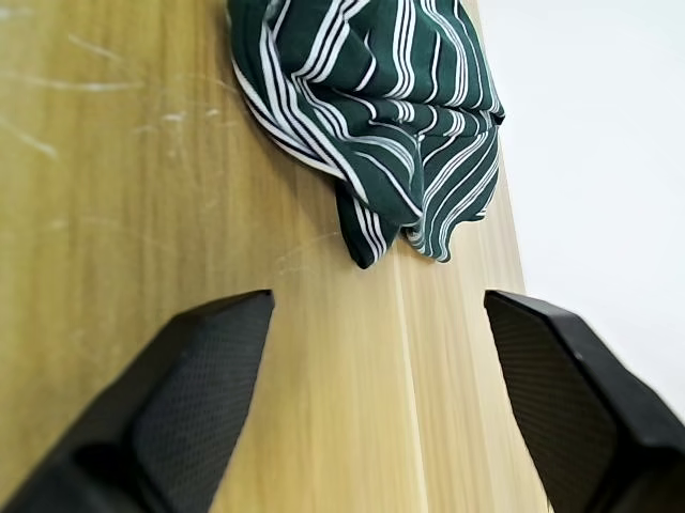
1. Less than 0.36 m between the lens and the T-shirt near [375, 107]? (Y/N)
Y.
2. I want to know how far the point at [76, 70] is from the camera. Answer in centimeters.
Approximately 10 cm.
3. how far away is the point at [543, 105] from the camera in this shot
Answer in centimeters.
Approximately 61 cm.
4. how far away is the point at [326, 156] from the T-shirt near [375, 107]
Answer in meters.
Approximately 0.05 m.
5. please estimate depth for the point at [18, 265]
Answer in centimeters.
Approximately 8 cm.
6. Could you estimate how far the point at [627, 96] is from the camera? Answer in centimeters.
Approximately 54 cm.
